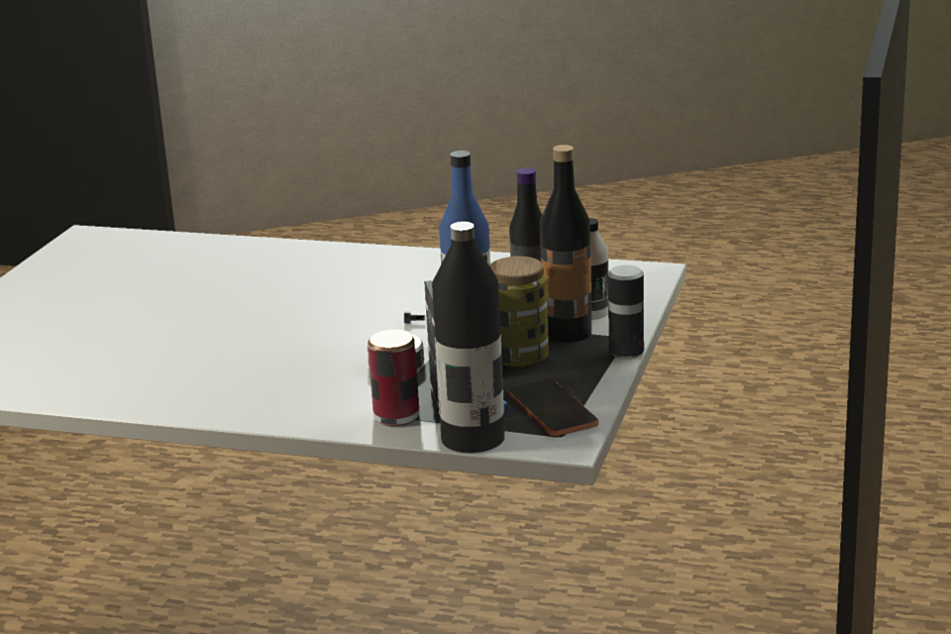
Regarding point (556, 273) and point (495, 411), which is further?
point (556, 273)

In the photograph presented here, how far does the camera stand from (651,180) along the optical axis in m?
5.576

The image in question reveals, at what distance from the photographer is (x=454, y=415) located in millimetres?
2263

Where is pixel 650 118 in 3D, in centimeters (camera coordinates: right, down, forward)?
(57.4, -65.2, 553.1)

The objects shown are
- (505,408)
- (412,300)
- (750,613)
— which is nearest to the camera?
(505,408)

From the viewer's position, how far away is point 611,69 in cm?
542.9

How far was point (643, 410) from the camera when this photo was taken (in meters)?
4.044

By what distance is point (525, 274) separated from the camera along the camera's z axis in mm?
2459

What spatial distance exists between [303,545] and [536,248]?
1154 mm

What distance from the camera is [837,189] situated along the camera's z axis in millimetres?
5415

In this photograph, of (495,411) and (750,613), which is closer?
(495,411)

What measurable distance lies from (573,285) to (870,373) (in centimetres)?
53.0

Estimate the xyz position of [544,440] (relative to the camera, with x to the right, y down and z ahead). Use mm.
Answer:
(94, 169, 2305)

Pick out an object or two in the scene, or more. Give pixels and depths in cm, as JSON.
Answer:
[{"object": "bottle", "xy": [468, 347], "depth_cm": 221.6}]

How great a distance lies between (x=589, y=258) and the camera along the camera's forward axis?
2.566m

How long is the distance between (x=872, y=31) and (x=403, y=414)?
12.267 feet

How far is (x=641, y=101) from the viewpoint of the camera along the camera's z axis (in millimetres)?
5500

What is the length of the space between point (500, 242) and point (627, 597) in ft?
6.511
